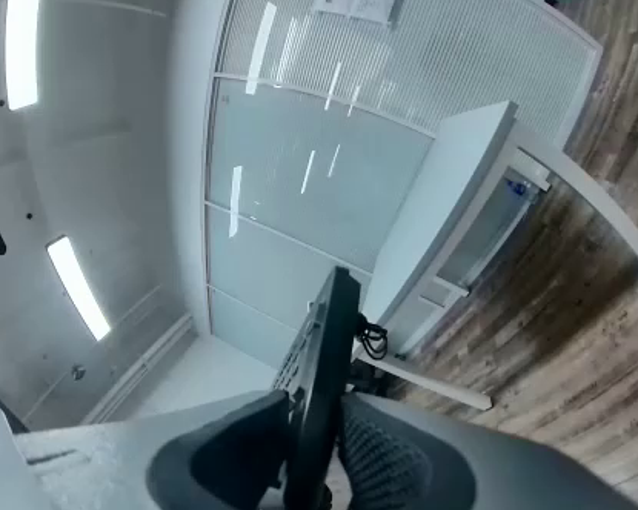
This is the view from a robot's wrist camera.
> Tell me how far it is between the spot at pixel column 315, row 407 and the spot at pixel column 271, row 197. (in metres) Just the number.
1.840
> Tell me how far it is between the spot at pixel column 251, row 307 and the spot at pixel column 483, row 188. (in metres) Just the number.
2.540
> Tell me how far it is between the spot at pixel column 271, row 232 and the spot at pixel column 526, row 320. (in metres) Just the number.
1.853
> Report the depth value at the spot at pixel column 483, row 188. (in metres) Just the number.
0.479
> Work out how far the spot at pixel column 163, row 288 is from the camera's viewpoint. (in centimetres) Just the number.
304.8
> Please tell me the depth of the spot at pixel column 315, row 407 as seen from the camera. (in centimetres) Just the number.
9.1
